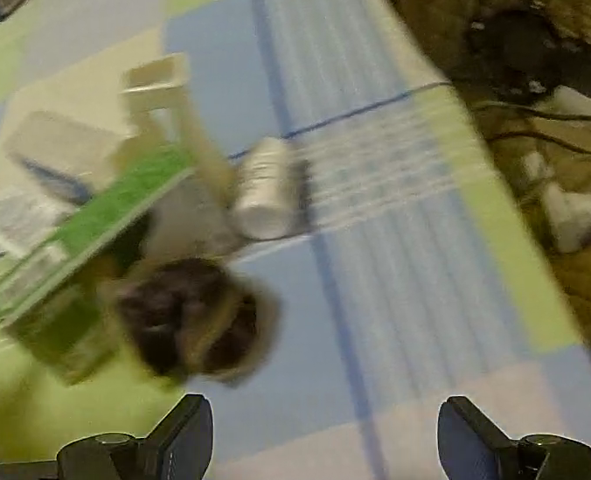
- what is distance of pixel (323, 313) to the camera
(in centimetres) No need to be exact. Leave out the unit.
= 29
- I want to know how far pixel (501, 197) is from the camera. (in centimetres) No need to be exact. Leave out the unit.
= 30
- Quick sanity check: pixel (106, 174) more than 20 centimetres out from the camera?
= Yes.
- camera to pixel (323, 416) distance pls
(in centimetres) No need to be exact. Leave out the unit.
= 26
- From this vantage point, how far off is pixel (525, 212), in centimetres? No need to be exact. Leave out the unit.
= 64
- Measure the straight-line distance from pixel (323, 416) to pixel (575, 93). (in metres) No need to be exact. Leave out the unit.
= 0.60
